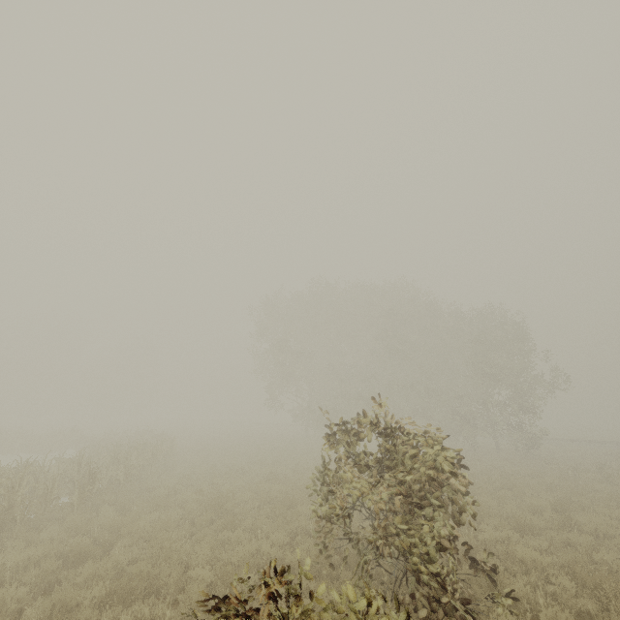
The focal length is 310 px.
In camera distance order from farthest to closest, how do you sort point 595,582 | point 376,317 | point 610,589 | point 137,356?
point 137,356
point 376,317
point 595,582
point 610,589

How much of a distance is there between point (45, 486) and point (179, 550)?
692 cm

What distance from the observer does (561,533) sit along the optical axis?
885cm

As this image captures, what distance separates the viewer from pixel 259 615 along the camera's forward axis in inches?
88.1

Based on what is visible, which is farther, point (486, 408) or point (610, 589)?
point (486, 408)

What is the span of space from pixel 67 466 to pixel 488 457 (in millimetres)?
24282

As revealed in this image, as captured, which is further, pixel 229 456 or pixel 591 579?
pixel 229 456

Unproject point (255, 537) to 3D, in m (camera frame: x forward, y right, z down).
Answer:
(9.30, -1.64, 6.82)

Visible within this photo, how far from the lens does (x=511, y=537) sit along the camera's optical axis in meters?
8.39

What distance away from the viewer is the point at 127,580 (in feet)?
19.3

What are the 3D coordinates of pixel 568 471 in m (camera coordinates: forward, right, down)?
(16.92, 14.09, 8.80)

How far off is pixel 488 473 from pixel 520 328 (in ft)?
40.3

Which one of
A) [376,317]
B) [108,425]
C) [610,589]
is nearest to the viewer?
[610,589]

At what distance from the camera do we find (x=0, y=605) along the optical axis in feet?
18.1

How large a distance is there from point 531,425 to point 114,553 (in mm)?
24656

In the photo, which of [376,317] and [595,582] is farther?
[376,317]

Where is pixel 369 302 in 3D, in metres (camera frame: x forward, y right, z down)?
(32.88, 6.32, -0.77)

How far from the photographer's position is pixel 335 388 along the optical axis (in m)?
31.3

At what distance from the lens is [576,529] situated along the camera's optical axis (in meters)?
9.94
